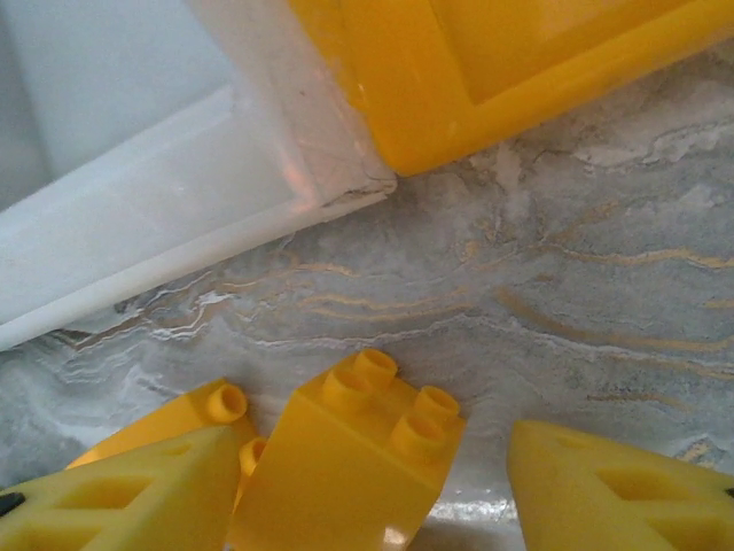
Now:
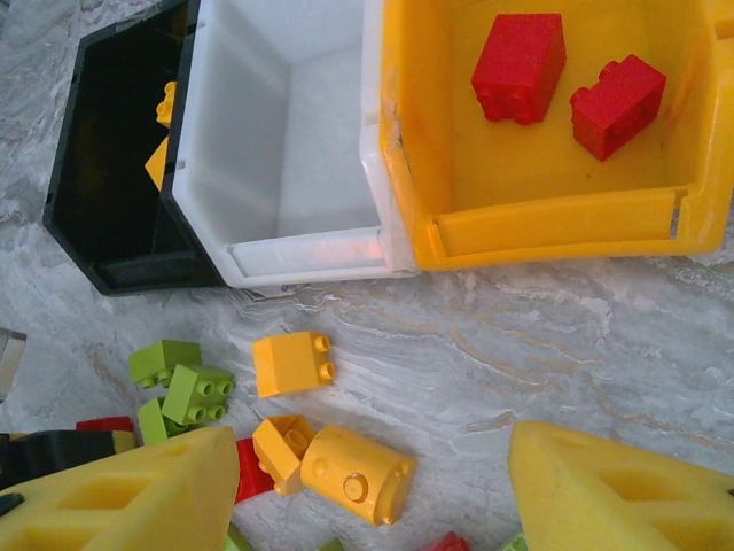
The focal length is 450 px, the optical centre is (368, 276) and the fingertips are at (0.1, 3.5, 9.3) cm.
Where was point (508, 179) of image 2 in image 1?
out of view
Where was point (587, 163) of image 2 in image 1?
out of view
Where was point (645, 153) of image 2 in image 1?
out of view
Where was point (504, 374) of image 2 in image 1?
[660, 360]
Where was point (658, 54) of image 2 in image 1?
out of view
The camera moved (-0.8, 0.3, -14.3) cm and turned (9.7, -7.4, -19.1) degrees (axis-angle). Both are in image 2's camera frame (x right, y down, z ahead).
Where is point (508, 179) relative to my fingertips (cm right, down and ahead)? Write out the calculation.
In image 1: out of view, so can't triangulate
Depth by eye ≈ 23.3 cm
Right of the camera = (x - centre x) * depth / focal length = (508 - 368) * 23.3 / 450 = 7.2 cm
Down from the camera = (y - centre y) * depth / focal length = (179 - 276) * 23.3 / 450 = -5.0 cm
From the fingertips = (right, down, depth) - fingertips = (7.2, -5.0, 23.3) - (0.1, 3.5, 9.3) = (7.1, -8.5, 14.0) cm
Between the fingers? no
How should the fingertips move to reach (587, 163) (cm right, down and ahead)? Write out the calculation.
In image 1: out of view, so can't triangulate
Depth by eye ≈ 21.8 cm
Right of the camera = (x - centre x) * depth / focal length = (587 - 368) * 21.8 / 450 = 10.6 cm
Down from the camera = (y - centre y) * depth / focal length = (163 - 276) * 21.8 / 450 = -5.5 cm
From the fingertips = (right, down, depth) - fingertips = (10.6, -5.5, 21.8) - (0.1, 3.5, 9.3) = (10.5, -9.0, 12.5) cm
Between the fingers? no
